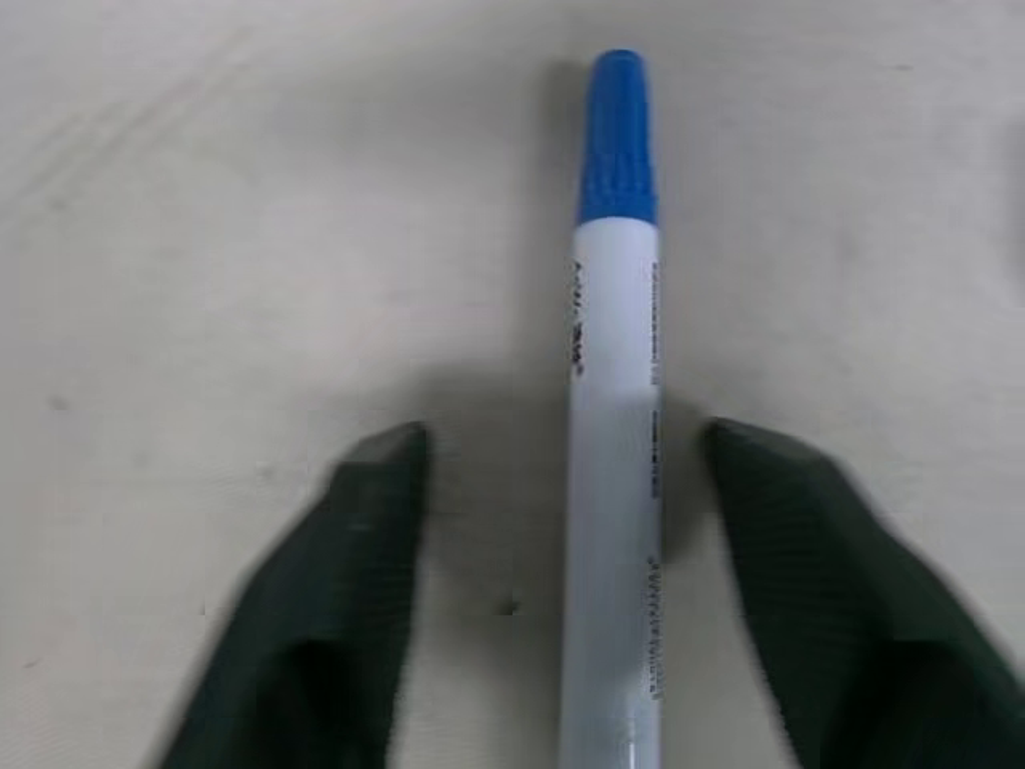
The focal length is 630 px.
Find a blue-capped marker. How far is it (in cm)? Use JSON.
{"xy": [615, 449], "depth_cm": 9.3}
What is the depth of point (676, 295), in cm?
11.1
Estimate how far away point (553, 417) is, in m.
0.11
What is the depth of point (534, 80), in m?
0.12
